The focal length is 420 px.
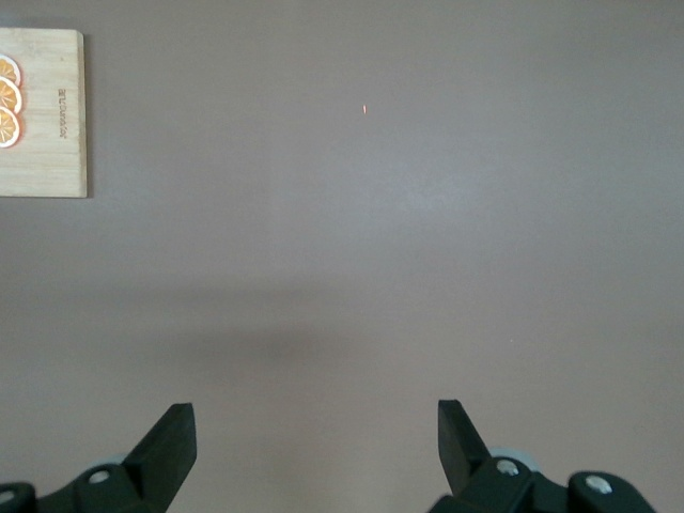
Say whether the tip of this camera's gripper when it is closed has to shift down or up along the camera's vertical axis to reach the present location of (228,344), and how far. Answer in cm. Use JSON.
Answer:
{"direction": "down", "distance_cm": 7.3}

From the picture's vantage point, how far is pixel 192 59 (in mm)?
606

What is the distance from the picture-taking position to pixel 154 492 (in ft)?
0.395

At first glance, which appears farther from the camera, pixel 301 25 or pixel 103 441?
pixel 103 441

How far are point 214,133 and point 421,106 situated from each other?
0.310 m

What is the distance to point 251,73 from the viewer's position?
1.991 feet

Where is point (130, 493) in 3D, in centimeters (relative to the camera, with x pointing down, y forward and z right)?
(5.8, 10.0, -5.2)

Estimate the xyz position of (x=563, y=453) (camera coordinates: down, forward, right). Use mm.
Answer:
(305, 640, 342)

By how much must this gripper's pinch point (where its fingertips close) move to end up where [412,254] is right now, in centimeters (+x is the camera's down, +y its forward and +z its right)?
(-6.5, 45.9, 11.2)

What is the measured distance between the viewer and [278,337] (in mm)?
630

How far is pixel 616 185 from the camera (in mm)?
614

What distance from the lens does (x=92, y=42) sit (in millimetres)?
605

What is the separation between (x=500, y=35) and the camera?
602 millimetres

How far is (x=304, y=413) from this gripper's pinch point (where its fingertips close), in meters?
0.509

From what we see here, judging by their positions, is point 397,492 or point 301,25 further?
point 397,492

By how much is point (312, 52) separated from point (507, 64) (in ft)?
0.941

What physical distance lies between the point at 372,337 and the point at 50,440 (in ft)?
1.735

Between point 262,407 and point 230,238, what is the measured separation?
10.41 inches

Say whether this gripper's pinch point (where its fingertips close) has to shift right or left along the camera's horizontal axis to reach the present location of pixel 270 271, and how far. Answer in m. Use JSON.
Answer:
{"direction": "left", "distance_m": 0.100}

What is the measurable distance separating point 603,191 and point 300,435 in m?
0.591

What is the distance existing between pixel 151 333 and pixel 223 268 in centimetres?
15.2

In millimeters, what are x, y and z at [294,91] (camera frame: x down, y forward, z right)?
(-246, 608, -74)

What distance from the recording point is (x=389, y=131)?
24.06 inches

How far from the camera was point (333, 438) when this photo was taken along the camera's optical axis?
25.19 inches
